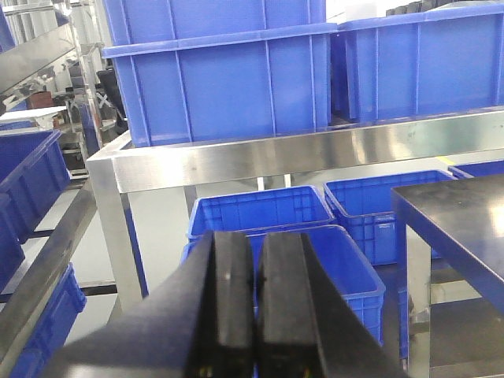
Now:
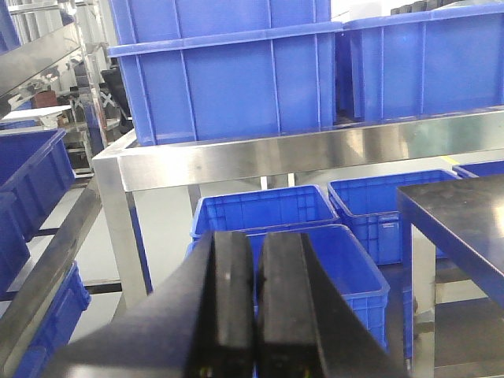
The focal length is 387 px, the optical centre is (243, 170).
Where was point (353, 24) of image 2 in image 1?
[348, 25]
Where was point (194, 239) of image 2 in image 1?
[191, 240]
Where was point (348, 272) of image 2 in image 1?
[344, 273]
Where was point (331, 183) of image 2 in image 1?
[327, 184]
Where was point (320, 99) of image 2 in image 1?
[315, 100]
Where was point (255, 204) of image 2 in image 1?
[252, 205]
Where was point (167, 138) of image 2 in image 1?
[162, 139]
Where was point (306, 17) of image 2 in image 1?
[301, 18]
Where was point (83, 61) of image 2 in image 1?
[78, 61]
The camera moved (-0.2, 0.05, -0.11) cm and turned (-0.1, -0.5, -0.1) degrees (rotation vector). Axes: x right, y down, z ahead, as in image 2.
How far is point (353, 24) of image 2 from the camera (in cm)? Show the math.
In image 1: (348, 25)
Lens distortion: small
Corrected for the turn = (348, 25) rotated by (0.1, 0.5, 0.1) degrees = (352, 24)
Parallax in x = 352 - 353 = -1 px, too small to triangulate
Depth by eye ≈ 60.8 cm
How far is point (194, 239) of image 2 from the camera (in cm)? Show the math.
In image 1: (191, 240)
Lens distortion: small
Corrected for the turn = (191, 240) rotated by (0.1, 0.5, 0.1) degrees = (194, 239)
Parallax in x = 194 - 194 = 0 px, too small to triangulate
Depth by eye ≈ 107.9 cm
